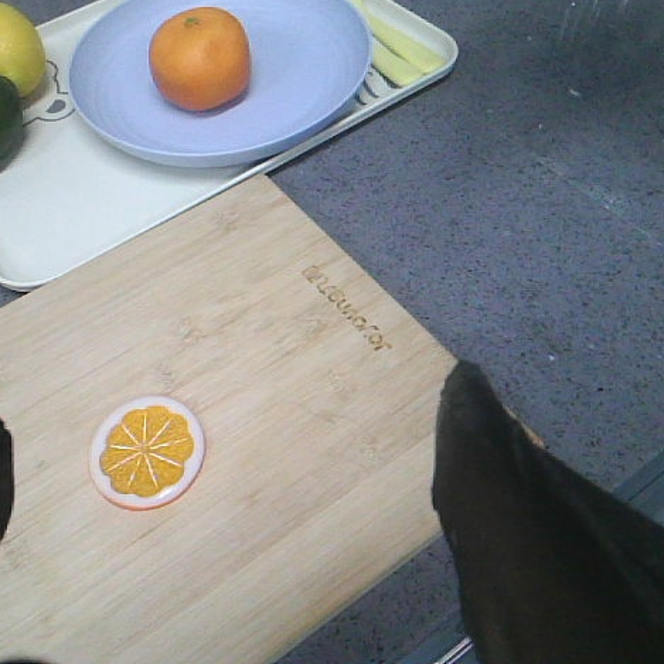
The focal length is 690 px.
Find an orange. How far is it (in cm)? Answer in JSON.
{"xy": [201, 47], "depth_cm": 46.6}
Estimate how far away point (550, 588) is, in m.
0.082
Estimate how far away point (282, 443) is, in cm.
33.8
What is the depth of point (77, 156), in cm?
49.9
